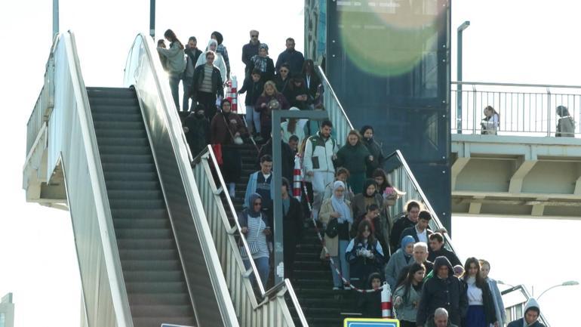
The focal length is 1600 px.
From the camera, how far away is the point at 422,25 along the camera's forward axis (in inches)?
1088

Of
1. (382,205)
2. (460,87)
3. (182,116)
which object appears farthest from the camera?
(460,87)

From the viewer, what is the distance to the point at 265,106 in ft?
78.3

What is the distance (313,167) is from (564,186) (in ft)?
45.7

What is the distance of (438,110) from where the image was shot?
2744cm

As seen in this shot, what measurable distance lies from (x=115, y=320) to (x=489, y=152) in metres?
15.6

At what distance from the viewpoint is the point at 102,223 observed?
19.3 metres

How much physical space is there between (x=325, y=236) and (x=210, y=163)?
206 centimetres

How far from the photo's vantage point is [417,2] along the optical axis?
90.7 ft

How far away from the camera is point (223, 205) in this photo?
2017 centimetres

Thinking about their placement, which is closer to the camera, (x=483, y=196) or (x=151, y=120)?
(x=151, y=120)

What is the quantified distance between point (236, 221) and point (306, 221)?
3.07 metres

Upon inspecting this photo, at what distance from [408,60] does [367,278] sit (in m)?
9.29

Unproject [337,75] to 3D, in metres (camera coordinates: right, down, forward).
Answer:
(0.81, -1.52, 27.42)

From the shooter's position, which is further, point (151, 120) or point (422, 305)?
point (151, 120)

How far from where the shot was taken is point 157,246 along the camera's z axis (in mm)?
20297

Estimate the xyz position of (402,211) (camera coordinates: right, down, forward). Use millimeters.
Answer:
(1557, 661, 22188)

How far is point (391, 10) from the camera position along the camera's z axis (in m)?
27.7

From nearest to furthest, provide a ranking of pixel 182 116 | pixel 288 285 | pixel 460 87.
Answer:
pixel 288 285, pixel 182 116, pixel 460 87

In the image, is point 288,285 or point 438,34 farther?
point 438,34

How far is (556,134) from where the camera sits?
3306 cm

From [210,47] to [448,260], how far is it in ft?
30.5

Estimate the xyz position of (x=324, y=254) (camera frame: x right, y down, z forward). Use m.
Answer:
(0.42, 1.14, 19.94)
